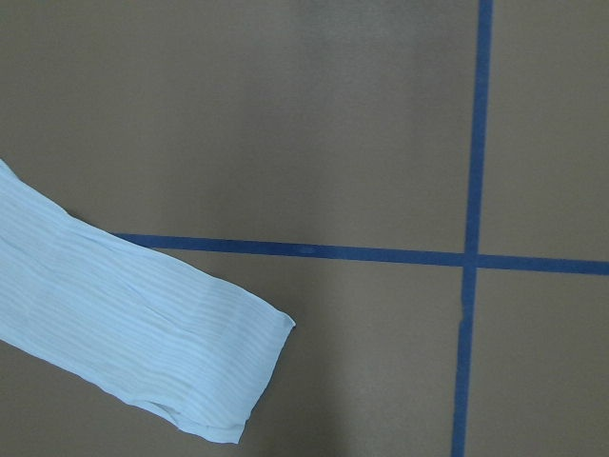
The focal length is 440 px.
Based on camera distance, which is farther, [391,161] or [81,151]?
[81,151]

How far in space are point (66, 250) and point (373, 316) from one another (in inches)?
9.83

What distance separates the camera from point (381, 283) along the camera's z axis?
1.090 ft

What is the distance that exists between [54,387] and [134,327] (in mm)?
89

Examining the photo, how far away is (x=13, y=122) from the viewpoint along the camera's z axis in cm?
35.6

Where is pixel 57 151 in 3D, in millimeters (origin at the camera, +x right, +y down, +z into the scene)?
(-199, -60, 353)

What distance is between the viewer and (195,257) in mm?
346

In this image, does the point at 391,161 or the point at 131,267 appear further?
the point at 131,267

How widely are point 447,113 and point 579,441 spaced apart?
0.26 m

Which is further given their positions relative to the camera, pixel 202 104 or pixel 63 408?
pixel 63 408

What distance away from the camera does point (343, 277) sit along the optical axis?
33.5cm

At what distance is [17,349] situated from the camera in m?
0.36

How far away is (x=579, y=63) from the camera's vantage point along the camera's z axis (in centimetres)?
31.1

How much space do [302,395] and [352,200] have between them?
0.16 m

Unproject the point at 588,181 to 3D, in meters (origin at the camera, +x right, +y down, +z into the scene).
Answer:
(0.202, -0.033, 0.314)

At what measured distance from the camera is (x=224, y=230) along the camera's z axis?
0.34 metres

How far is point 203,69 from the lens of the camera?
1.108 ft

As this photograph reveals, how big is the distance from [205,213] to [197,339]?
0.325ft

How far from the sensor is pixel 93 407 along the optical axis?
1.185ft

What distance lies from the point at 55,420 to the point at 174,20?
1.106 feet

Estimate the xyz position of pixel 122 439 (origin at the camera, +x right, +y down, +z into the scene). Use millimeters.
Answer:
(-151, 174, 360)
